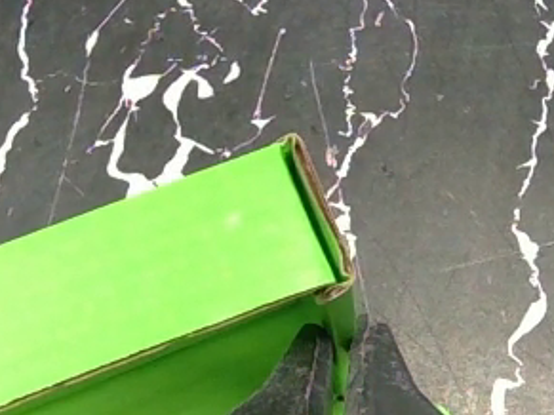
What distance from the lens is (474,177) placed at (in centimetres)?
19.6

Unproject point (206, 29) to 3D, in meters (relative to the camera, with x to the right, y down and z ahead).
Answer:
(-0.017, -0.046, 0.222)

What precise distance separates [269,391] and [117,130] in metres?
0.124

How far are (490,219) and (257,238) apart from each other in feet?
0.275

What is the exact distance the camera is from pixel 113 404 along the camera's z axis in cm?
13.3

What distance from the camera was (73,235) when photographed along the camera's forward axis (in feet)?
0.444

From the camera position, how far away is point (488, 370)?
0.179 meters

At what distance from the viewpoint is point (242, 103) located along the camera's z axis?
0.700ft

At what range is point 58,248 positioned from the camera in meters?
0.135

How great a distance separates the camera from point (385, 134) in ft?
0.668

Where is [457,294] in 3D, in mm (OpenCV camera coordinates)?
(42, 20, 187)

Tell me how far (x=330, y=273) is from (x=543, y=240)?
85 mm

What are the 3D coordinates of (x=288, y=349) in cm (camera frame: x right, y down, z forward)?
(0.2, 2.3, 13.4)

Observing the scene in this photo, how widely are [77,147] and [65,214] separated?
0.018 meters

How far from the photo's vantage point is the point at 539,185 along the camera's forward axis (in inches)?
7.58

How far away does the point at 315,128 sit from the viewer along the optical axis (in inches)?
8.17

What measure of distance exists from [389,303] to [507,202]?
37 mm
